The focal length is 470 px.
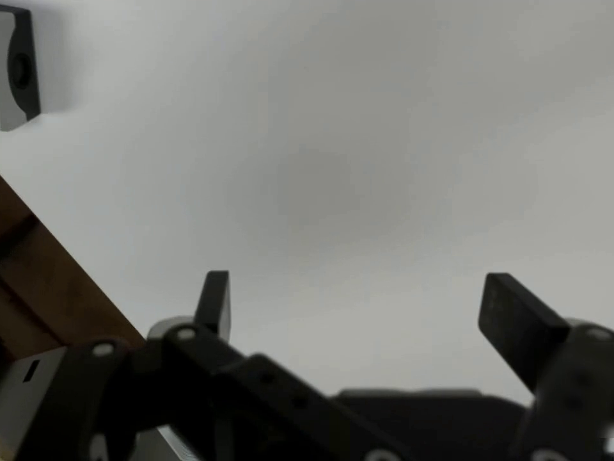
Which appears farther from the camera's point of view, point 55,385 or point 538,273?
point 538,273

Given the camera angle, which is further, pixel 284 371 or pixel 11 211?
pixel 11 211

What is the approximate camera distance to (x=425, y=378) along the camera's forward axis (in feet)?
1.698

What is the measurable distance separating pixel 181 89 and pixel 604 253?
38.0cm

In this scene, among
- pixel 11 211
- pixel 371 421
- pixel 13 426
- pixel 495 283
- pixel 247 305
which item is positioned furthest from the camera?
pixel 13 426

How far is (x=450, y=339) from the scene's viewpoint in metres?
0.486

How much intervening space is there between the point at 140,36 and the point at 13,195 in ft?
3.836

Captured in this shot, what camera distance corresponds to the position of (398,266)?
17.37 inches

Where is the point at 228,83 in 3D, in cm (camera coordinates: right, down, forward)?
(-6.0, -11.2, 35.4)

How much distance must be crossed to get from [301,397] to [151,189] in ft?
1.160

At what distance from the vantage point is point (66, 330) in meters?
1.539

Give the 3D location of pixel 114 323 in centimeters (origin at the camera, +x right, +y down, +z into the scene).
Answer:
(-63.6, 30.6, 150.7)

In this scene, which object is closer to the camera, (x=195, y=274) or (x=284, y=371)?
(x=284, y=371)

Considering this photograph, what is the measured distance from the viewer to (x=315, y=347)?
0.503 meters

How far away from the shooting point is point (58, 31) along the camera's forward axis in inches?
13.18

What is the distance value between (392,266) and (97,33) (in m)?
0.312

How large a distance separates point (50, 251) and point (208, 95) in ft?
4.029

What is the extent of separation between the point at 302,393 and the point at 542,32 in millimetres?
334

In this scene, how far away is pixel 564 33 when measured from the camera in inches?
13.06

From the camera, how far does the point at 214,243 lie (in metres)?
0.436

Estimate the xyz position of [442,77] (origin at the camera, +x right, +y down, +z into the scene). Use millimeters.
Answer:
(97, -110, 349)

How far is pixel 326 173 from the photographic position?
1.289 ft

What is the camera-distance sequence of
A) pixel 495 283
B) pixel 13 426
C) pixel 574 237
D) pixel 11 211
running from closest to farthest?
1. pixel 495 283
2. pixel 574 237
3. pixel 11 211
4. pixel 13 426
